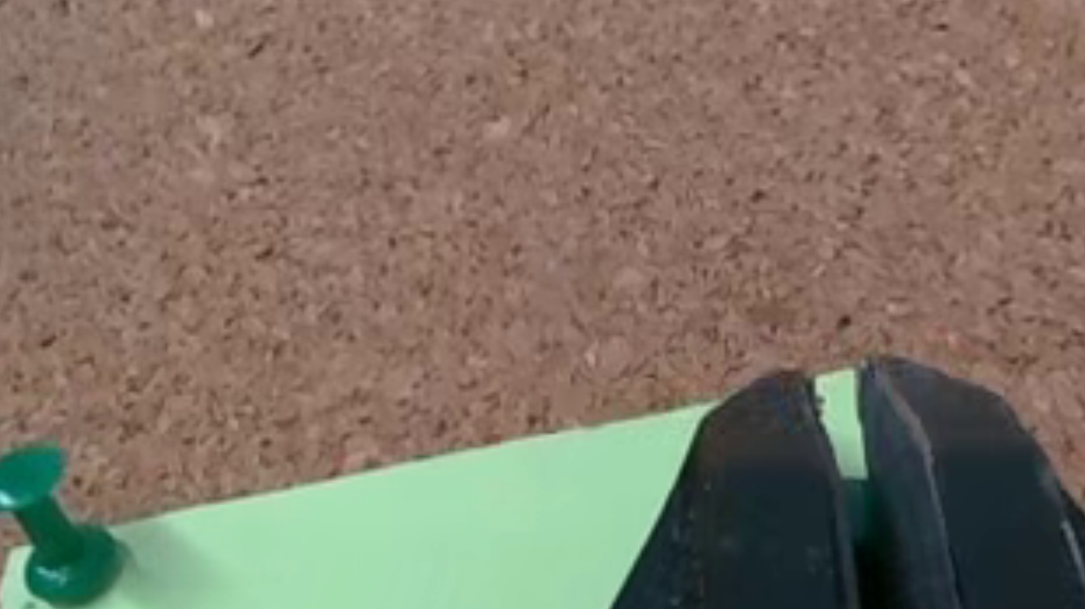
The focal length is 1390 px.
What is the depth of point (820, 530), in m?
0.07
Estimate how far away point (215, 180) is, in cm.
15.3
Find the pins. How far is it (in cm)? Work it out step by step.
Position in the image: (40, 519)
Endpoints: (4, 453), (97, 601)
Apparent span = sqrt((97 - 4)^2 + (601 - 453)^2) = 175 px
Real span: about 1.5 cm
Distance = focal length * real span / apparent span = 1390 * 1.5 / 175 = 11.9 cm
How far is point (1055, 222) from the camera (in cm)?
12.9
